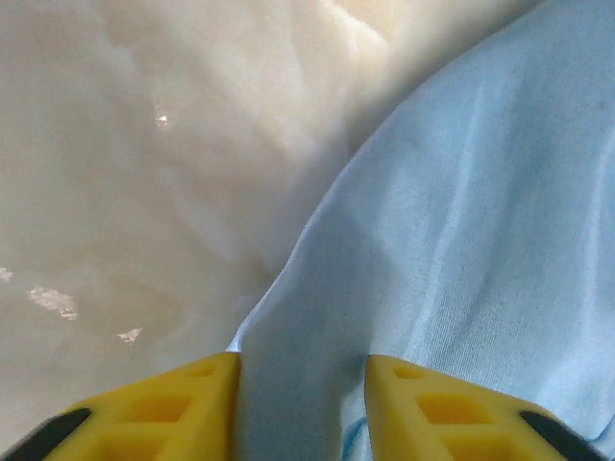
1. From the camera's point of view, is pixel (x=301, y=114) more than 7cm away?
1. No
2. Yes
2
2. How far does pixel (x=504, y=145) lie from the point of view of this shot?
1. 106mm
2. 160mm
1
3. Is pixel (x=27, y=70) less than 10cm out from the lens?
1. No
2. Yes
2
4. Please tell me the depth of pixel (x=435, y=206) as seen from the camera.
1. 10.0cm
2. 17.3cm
1
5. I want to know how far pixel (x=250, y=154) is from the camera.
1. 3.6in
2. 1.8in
1
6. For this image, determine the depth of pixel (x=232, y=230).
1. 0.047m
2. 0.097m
2
